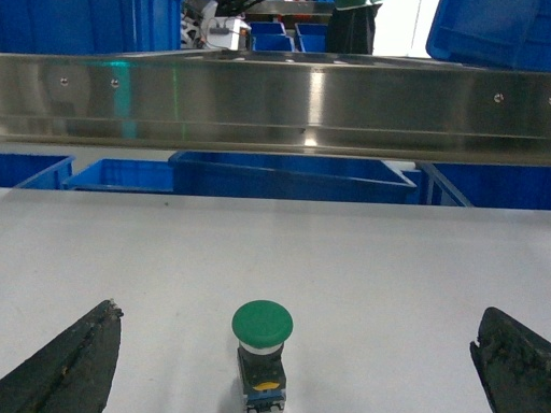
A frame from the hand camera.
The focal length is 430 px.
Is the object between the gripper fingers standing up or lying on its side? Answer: Standing upright
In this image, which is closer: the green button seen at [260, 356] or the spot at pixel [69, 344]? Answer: spot at pixel [69, 344]
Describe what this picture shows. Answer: Two dark gripper fingers reach in on either side of a small object with a round green top on a pale surface, with a shiny metal rail and blue bins behind it.
